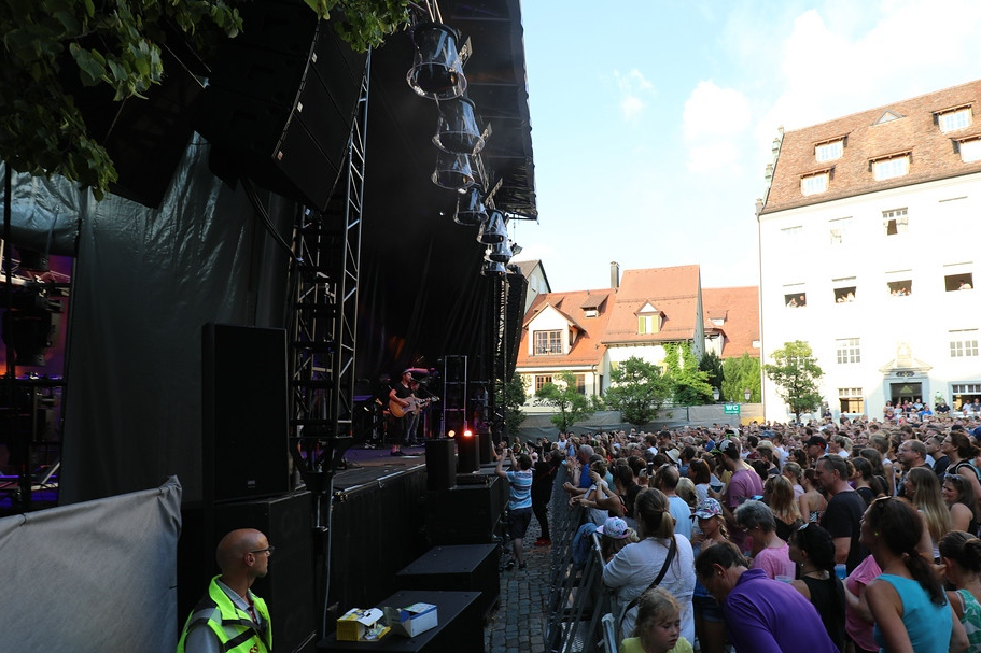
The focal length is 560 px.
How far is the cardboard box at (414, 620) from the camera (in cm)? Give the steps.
Edges: (389, 623), (438, 616)
Real size: about 38.7 cm
Size in pixels = sqrt((438 - 389)^2 + (623 - 616)^2) = 49 px
Depth = focal length * real size / size in pixels = 560 * 38.7 / 49 = 442.3 cm
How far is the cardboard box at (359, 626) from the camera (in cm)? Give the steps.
Edges: (336, 629), (388, 628)
Real size: about 40.5 cm
Size in pixels = sqrt((388 - 336)^2 + (629 - 628)^2) = 52 px
Depth = focal length * real size / size in pixels = 560 * 40.5 / 52 = 436.2 cm
